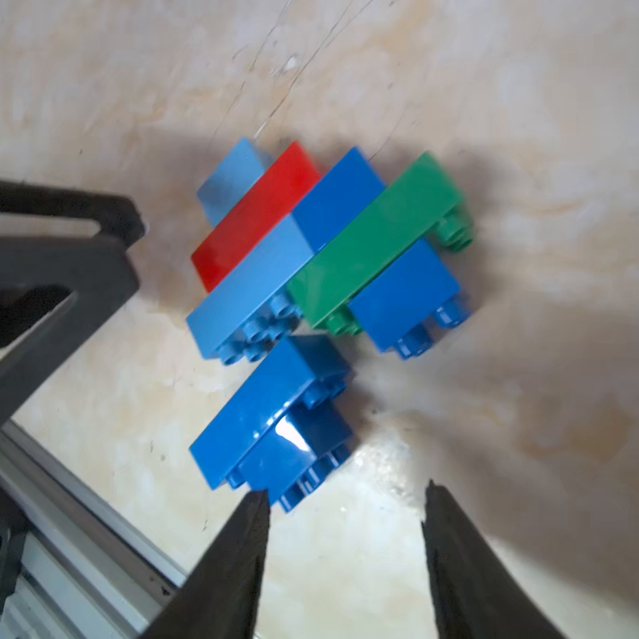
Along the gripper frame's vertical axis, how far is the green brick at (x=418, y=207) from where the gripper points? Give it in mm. up 65mm
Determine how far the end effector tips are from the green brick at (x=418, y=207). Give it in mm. about 89mm
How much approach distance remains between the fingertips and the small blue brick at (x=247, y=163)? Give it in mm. about 94mm
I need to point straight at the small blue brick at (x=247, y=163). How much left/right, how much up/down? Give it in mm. left 40mm / up 74mm
